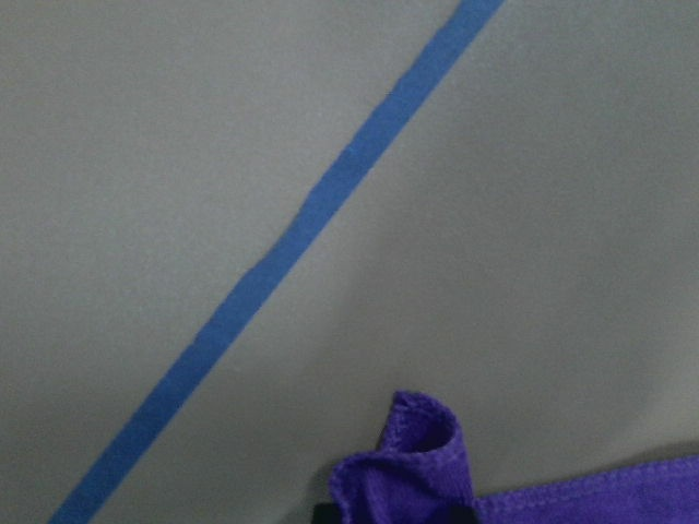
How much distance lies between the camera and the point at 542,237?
0.16 m

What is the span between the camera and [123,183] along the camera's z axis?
146 mm

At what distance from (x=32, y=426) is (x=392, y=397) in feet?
0.36

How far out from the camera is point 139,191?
14.7 centimetres

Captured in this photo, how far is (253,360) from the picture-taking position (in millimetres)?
156

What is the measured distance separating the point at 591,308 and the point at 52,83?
17.7 centimetres

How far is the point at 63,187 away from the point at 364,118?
3.51 inches

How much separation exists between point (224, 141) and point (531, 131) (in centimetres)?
9.4

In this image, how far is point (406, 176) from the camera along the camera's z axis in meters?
0.15

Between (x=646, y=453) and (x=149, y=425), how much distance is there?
166mm

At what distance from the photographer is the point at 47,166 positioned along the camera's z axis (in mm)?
143

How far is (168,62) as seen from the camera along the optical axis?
143 mm

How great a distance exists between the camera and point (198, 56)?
0.14 metres

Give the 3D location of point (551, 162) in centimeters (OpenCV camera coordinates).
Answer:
(6.3, -3.1, 15.9)

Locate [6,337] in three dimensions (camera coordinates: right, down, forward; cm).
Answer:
(-10.1, 2.3, 14.8)

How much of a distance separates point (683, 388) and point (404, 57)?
14.5 centimetres

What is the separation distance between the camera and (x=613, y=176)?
161 millimetres

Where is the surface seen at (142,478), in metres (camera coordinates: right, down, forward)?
(-0.065, 0.068, 0.157)
